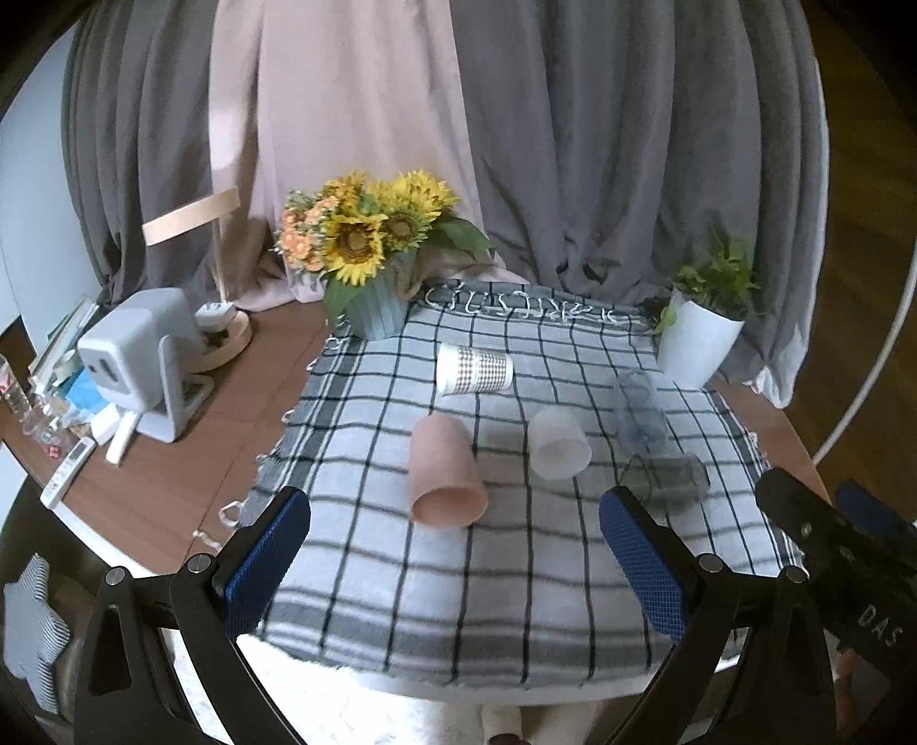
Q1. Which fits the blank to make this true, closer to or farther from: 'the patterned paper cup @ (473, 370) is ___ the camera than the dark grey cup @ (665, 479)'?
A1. farther from

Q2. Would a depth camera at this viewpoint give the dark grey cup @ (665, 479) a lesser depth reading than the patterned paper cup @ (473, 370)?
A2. yes

